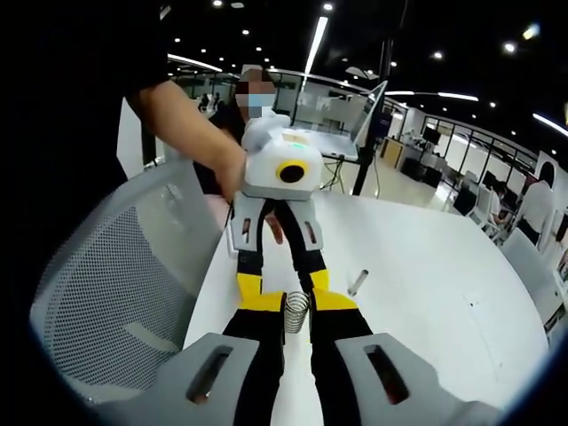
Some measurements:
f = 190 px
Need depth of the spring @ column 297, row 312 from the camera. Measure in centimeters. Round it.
11 centimeters
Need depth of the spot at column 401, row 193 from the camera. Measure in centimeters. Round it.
312 centimeters
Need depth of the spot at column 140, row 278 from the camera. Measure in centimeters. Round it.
17 centimeters
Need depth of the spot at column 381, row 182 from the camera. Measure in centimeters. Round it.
342 centimeters
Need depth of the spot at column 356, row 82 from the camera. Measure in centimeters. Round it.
458 centimeters
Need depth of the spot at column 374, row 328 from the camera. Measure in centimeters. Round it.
23 centimeters
